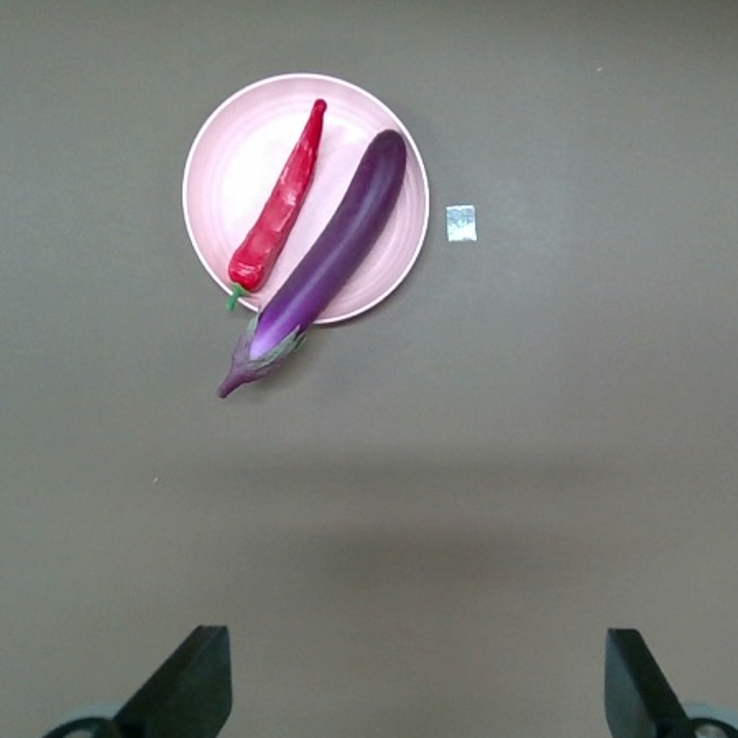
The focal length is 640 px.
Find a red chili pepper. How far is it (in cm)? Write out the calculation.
Pixel: (255, 255)
Opposite edges: (228, 307), (321, 130)
Size in the image = sqrt((321 - 228)**2 + (307 - 130)**2) = 200 px
Actual size ~ 16.1 cm
Distance from the camera = focal length * actual size / size in the image = 640 * 16.1 / 200 = 51.5 cm
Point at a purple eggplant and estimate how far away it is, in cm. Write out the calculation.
Pixel: (275, 336)
Opposite edges: (246, 382), (405, 144)
Size in the image = sqrt((405 - 246)**2 + (382 - 144)**2) = 286 px
Actual size ~ 22.8 cm
Distance from the camera = focal length * actual size / size in the image = 640 * 22.8 / 286 = 51.0 cm
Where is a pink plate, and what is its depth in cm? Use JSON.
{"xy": [245, 140], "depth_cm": 52.4}
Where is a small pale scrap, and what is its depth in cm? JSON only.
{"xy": [461, 214], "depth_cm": 54.6}
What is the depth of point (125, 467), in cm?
55.6
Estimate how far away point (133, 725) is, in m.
0.113
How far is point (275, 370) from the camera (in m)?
0.553
